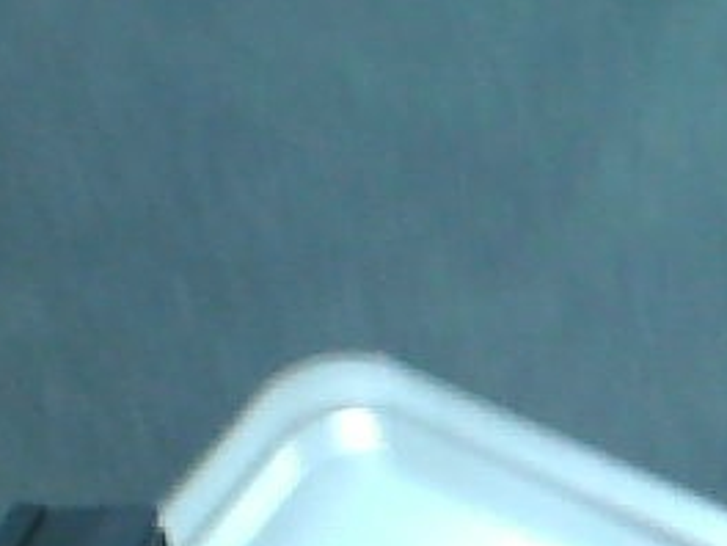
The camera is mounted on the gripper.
**Work out how far the point at column 486, row 533 is from the camera's viewpoint.
A) 227 mm
B) 60 mm
C) 117 mm
D) 443 mm**
A

**What's the camera-distance offset of the point at column 53, row 144 beyond the point at column 31, row 472?
A) 125 mm
B) 60 mm**
B

**Is it the case that the point at column 582, row 453 is closer to the camera than the point at column 403, row 285?
A) No
B) Yes**
B

